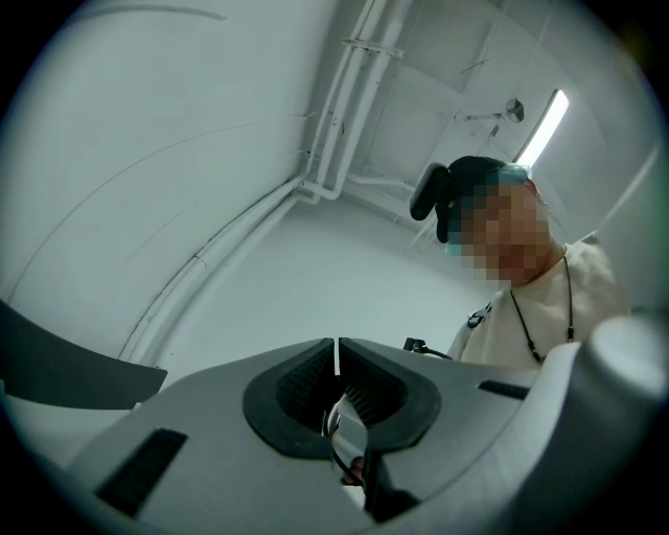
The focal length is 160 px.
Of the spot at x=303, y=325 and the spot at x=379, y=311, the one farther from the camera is the spot at x=379, y=311.
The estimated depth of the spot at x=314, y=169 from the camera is 5ft.
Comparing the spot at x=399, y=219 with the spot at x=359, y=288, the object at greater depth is the spot at x=399, y=219.
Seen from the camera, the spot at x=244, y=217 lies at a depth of 3ft.
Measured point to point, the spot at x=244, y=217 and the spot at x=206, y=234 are 1ft apart.
